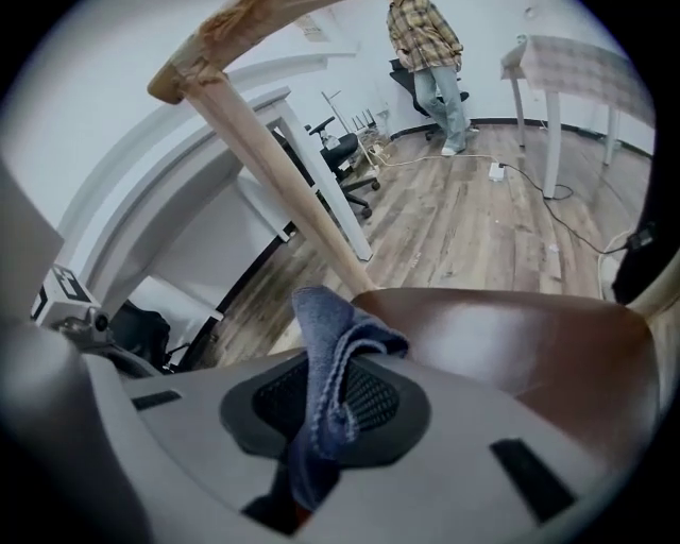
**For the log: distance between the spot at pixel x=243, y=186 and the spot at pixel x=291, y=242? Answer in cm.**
Approximately 61.3 cm

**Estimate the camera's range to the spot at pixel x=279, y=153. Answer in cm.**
Approximately 8.7 cm

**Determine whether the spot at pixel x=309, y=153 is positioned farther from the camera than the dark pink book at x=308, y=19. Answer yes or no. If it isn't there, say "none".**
none

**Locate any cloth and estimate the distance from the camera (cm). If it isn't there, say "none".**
x=322, y=318, 9.1 cm

